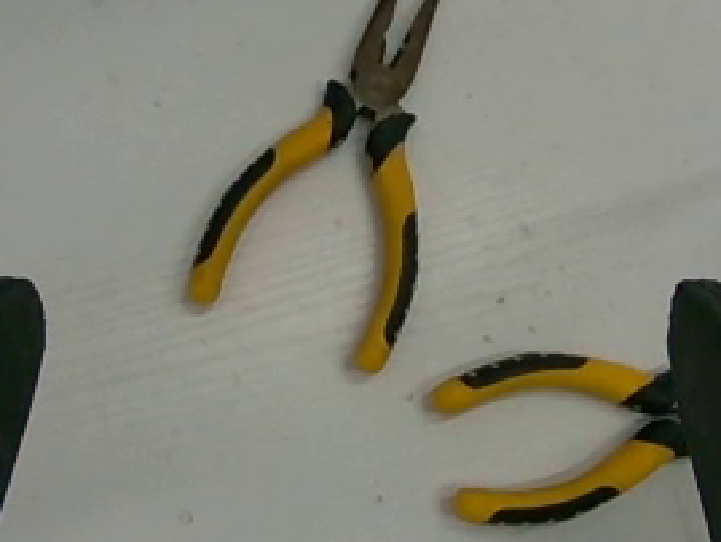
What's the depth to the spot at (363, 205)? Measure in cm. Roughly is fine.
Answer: 38 cm
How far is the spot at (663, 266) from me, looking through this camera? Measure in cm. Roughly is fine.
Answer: 40 cm
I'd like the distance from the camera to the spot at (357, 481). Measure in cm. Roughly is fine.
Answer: 36 cm
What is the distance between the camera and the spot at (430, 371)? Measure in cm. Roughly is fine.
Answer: 37 cm
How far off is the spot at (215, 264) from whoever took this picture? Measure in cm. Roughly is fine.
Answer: 36 cm
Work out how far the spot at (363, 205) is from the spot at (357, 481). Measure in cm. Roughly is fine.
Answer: 10 cm
